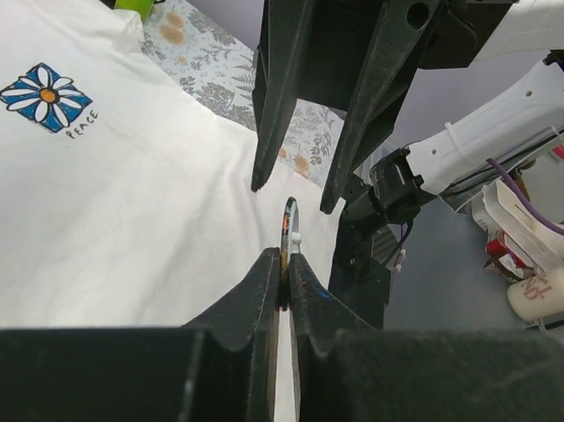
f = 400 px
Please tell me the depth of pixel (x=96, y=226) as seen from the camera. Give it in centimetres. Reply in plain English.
Pixel (x=96, y=226) appears at a camera distance of 39.9 centimetres.
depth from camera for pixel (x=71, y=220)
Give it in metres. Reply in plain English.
The distance from the camera to pixel (x=71, y=220) is 0.389 metres.
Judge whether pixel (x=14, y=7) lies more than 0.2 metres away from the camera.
Yes.
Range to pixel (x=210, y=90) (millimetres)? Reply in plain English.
The distance between the lens and pixel (x=210, y=90) is 605 millimetres.
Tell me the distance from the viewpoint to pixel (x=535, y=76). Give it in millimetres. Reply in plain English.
The depth of pixel (x=535, y=76) is 423 millimetres.
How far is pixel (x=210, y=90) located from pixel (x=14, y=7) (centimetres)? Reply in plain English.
The 3D distance between pixel (x=210, y=90) and pixel (x=14, y=7) comes to 25.4 centimetres.
